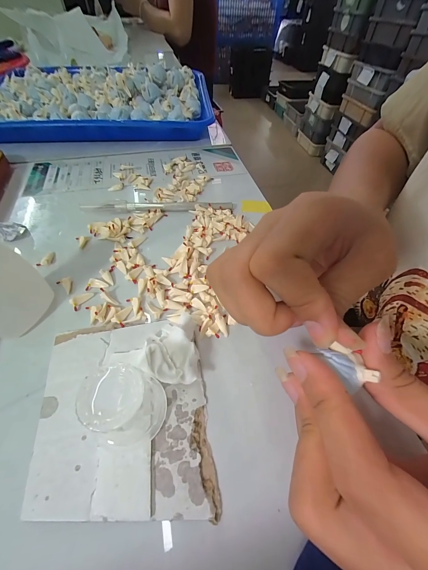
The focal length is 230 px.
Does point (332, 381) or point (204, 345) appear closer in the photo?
point (332, 381)

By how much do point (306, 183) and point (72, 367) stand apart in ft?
6.865

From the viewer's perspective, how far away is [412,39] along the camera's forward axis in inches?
42.09

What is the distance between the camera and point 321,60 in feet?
5.215

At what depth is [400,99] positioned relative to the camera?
0.774ft

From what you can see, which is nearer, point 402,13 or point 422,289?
point 422,289

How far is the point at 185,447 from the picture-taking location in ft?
0.396

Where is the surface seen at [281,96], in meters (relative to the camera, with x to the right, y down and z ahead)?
(0.638, -1.772, 2.194)

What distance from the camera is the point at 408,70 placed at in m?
1.119

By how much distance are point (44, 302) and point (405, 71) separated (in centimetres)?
179.8

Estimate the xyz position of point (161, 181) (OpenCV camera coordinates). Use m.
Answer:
(-0.061, -0.121, 0.272)

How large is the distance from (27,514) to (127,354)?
3.06 inches

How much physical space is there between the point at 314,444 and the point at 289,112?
2706 millimetres

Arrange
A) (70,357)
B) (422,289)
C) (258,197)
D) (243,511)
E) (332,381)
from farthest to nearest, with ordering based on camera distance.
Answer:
(258,197)
(422,289)
(70,357)
(243,511)
(332,381)

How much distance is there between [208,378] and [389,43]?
6.148 ft

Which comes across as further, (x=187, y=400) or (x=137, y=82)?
(x=137, y=82)

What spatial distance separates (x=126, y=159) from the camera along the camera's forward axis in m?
0.295

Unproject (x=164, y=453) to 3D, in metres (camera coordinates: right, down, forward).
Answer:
(-0.025, 0.086, 0.118)

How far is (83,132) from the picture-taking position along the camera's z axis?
0.966ft

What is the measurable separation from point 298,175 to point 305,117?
446 millimetres

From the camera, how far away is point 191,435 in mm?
124

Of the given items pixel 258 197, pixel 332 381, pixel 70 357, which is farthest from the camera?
pixel 258 197

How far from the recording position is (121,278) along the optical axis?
0.613 feet
